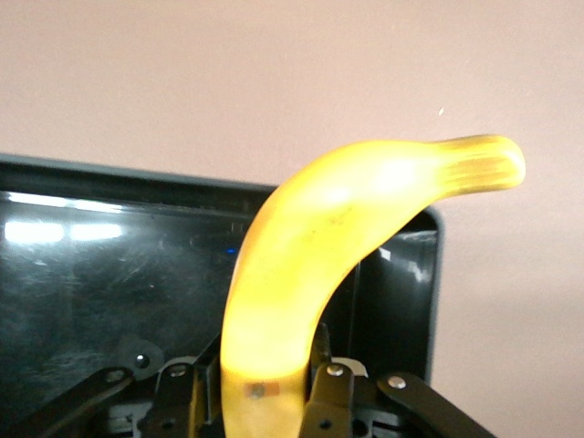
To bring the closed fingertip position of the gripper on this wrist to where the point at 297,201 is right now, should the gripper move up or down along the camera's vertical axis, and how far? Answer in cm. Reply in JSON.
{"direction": "up", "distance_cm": 6.9}

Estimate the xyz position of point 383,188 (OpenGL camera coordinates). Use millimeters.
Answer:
(27, 10, -106)

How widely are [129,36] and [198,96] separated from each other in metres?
0.065

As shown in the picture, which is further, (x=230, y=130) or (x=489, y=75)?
(x=489, y=75)

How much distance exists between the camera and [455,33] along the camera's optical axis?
11.53 inches

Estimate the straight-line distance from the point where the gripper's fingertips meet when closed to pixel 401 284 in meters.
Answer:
0.100

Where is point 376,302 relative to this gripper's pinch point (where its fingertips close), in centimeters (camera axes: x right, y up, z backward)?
(6.7, 0.7, -8.1)

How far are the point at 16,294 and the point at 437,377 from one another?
0.315 meters

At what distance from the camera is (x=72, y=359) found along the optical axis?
0.241 metres

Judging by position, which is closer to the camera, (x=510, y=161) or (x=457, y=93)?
(x=510, y=161)

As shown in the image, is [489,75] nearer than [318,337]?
No

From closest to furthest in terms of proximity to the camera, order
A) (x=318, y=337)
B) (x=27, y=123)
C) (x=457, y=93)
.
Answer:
(x=318, y=337) → (x=27, y=123) → (x=457, y=93)

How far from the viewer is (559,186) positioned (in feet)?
0.992

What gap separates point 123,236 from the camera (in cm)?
24.9

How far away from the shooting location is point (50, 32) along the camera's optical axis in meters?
0.247

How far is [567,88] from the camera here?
1.007 feet

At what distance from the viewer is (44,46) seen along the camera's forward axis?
246mm

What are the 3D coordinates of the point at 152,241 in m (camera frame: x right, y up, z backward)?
(-0.101, -0.013, -0.251)

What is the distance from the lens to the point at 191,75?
0.259 m

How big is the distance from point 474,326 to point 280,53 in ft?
0.872

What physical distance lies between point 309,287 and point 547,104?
0.312 meters

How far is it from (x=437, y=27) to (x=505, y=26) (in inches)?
2.51

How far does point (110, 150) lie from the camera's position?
0.818ft

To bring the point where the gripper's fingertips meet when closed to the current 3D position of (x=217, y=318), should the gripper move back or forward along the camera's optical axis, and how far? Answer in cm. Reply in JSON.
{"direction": "forward", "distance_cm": 9.1}

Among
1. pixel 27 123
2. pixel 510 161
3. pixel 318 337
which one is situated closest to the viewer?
pixel 510 161

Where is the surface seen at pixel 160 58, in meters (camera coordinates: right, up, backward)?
(-0.099, 0.120, -0.257)

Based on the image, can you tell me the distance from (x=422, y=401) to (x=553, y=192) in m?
0.285
